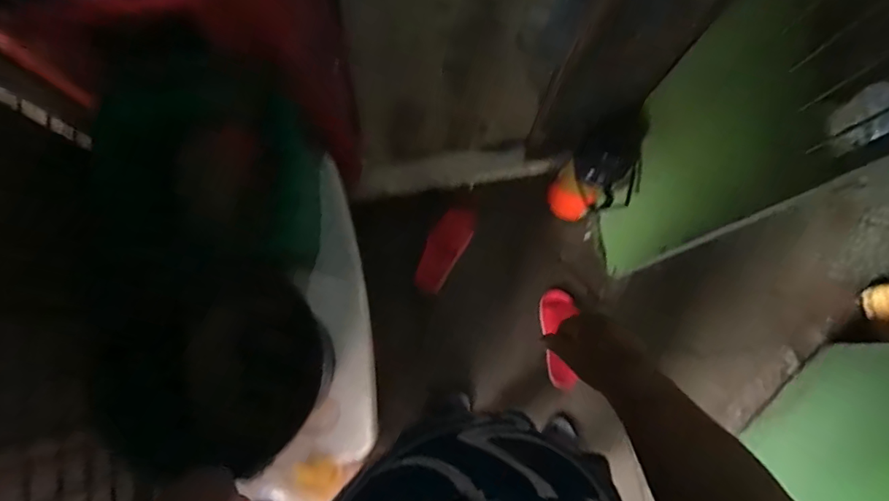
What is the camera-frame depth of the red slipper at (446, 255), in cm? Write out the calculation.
Opposite edges: (470, 209), (418, 288)
Real size parallel to the image plane: about 27.0 cm
Apparent size = sqrt((470 - 418)^2 + (288 - 209)^2) = 95 px
Focal length: about 520 px
Distance = focal length * real size / apparent size = 520 * 27.0 / 95 = 147.8 cm
